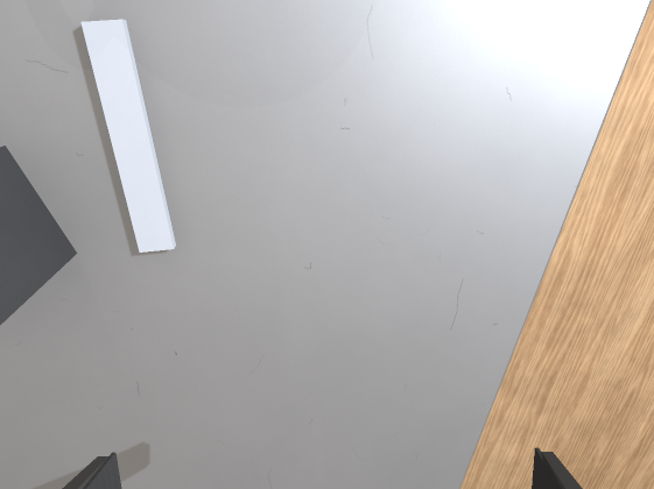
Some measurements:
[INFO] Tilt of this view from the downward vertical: 20°
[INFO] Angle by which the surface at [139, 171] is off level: 0°
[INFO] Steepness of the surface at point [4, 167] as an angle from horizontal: 90°
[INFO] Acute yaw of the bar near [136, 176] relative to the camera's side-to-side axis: 85°
